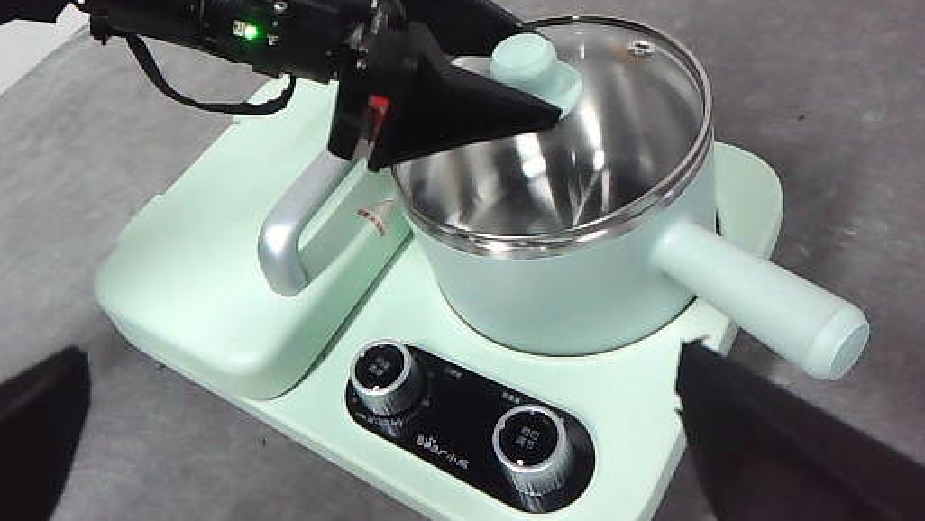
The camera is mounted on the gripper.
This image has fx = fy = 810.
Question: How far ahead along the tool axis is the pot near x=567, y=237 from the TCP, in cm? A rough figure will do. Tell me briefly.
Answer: Looking down the gripper's axis, the fingertips are behind the pot near x=567, y=237 by 20 cm.

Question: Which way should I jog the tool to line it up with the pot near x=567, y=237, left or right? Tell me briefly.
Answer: Measured against the claw, the pot near x=567, y=237 lies right.

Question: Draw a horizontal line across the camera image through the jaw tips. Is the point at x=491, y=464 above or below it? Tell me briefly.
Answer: In the camera image, the point at x=491, y=464 is below the jaw tips.

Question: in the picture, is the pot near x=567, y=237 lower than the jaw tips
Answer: No.

